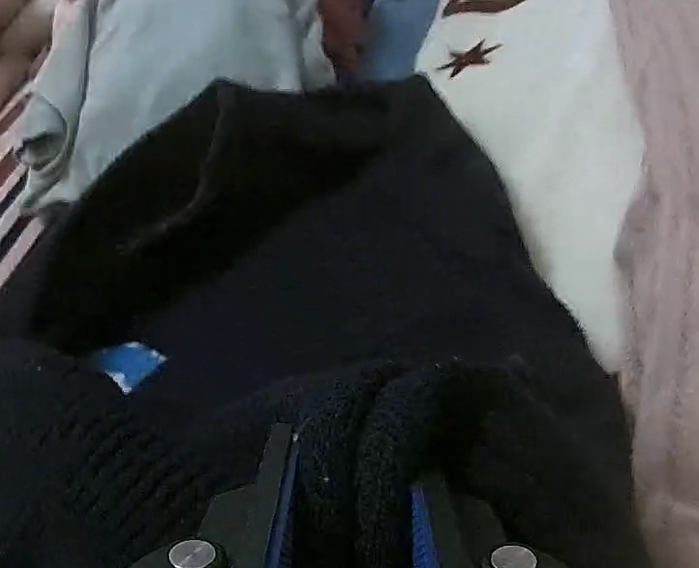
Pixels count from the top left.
closest to lens, point <502, 28> or point <676, 18>: point <676, 18>
point <42, 73> depth from viewpoint: 39cm
distance between point <594, 503> and point <118, 258>: 22cm
closer to camera (point <594, 503> vs point <370, 174>): point <594, 503>
point <563, 113> to point <370, 174> dist: 10cm
